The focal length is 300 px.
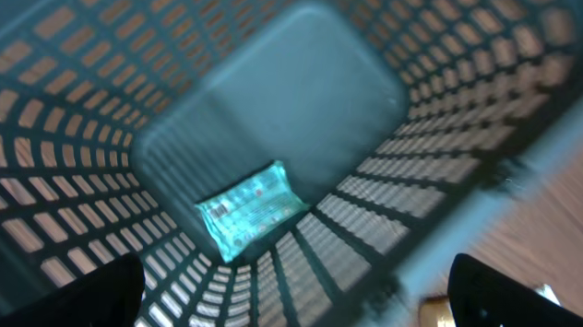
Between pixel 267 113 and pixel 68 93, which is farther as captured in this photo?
pixel 267 113

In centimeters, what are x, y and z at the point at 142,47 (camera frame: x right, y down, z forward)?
(-13.8, -10.8, 27.6)

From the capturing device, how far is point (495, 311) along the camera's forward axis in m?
0.068

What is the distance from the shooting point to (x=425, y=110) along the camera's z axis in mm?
377

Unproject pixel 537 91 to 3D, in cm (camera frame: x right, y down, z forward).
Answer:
(18.7, -5.5, 22.6)

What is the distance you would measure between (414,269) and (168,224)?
0.967 feet

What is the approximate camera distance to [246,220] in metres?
0.386

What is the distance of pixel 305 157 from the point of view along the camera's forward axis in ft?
1.364

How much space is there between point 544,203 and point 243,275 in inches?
18.91

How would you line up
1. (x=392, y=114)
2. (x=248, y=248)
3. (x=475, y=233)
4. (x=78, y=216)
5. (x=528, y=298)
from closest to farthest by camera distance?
(x=528, y=298) → (x=475, y=233) → (x=78, y=216) → (x=248, y=248) → (x=392, y=114)

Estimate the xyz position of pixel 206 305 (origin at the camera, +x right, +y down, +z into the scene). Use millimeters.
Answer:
(-84, 140, 294)

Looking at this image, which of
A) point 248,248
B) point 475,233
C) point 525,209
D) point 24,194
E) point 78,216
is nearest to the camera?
point 475,233

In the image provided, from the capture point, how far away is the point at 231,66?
1.342 feet

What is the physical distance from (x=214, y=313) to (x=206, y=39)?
289mm

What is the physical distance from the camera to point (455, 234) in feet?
0.579

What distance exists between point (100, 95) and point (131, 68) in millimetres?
39

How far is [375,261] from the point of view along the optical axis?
20.0cm

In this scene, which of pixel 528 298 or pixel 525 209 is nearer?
pixel 528 298

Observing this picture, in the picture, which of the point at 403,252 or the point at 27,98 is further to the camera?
the point at 27,98

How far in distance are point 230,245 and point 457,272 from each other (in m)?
0.336

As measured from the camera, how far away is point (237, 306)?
0.980 feet

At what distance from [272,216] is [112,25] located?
0.262 metres

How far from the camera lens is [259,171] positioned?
0.408 metres
